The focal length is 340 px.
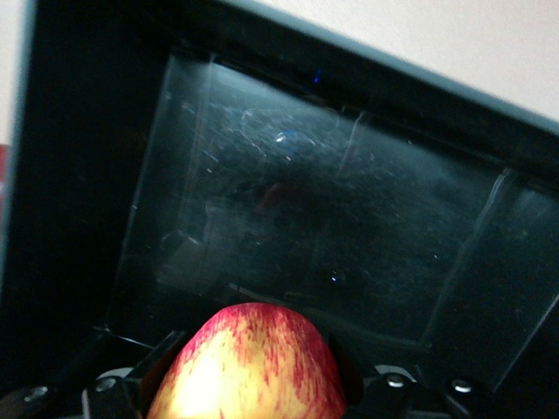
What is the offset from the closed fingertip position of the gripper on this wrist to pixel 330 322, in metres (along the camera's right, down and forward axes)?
(0.046, 0.018, 0.084)

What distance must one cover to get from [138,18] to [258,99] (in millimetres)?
76

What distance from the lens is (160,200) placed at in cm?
22.8

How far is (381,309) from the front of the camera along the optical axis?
9.59 inches

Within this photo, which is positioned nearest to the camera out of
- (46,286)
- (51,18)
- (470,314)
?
(51,18)

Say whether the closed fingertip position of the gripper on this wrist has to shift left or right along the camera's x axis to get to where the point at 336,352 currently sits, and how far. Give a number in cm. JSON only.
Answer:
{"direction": "right", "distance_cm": 3.2}

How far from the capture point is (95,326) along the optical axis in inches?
9.60

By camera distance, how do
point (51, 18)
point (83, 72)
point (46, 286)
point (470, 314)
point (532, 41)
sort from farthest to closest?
1. point (470, 314)
2. point (532, 41)
3. point (46, 286)
4. point (83, 72)
5. point (51, 18)

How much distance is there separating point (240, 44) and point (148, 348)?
0.743 ft

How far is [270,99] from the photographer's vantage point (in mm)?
207

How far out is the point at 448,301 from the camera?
9.43 inches

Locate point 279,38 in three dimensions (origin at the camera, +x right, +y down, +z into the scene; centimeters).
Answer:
(-0.1, -6.6, 12.7)

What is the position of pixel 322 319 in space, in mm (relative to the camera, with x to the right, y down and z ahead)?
(30, 78, 248)

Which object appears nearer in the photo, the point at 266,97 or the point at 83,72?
the point at 83,72

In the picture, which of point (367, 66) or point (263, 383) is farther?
point (367, 66)

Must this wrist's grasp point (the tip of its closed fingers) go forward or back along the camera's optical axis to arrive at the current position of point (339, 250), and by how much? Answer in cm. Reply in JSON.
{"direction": "forward", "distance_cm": 6.8}

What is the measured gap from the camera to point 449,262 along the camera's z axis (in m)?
0.231

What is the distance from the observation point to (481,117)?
12.9 centimetres

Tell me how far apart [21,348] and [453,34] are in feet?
0.943

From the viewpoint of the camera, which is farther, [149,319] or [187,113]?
[149,319]

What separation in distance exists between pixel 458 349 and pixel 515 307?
0.165 feet

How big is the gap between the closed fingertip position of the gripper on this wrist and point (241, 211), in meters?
0.091

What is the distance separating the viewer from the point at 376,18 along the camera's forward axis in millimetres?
194

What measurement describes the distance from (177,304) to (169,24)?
7.19 inches

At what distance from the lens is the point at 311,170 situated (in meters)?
0.218

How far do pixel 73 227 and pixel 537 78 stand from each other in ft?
0.898

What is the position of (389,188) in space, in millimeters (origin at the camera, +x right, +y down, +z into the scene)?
(70, -16, 219)
